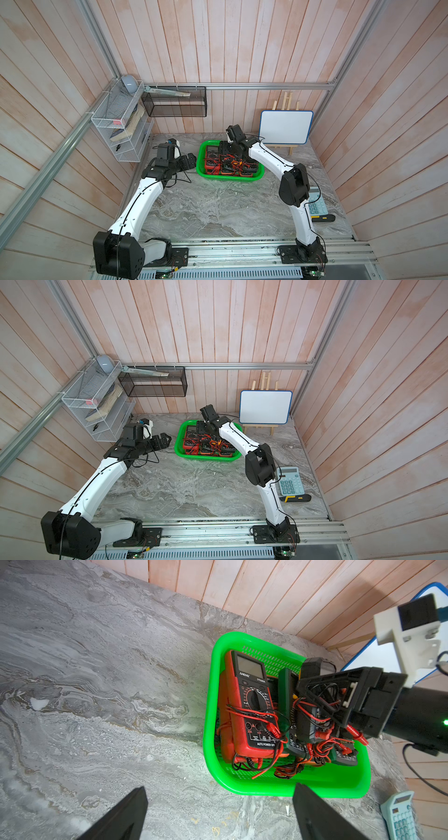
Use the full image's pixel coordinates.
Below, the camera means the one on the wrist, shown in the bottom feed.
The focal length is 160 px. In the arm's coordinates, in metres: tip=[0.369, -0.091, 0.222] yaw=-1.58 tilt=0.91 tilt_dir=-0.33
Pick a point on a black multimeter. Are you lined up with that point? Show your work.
Black multimeter: at (312, 667)
Spot straight below the gripper: (175, 776)
Offset right in the image ≈ 0.179 m
Offset up in the image ≈ 0.155 m
Image right, in the arm's axes = (cos(yaw), sin(yaw)) = (cos(-1.58), sin(-1.58)) = (-0.009, -1.000)
Image up, in the arm's axes = (-sin(yaw), cos(yaw)) = (1.000, -0.009)
Move = offset right × image right + offset up × image up = 0.179 × (-0.009, -1.000) + 0.155 × (1.000, -0.009) = (0.153, -0.180) m
New position = tip + move = (0.369, -0.091) + (0.153, -0.180) = (0.522, -0.271) m
Distance to move = √(0.153² + (-0.180)²) = 0.236 m
Lined up (within 0.02 m)? 0.236 ≥ 0.02, so no
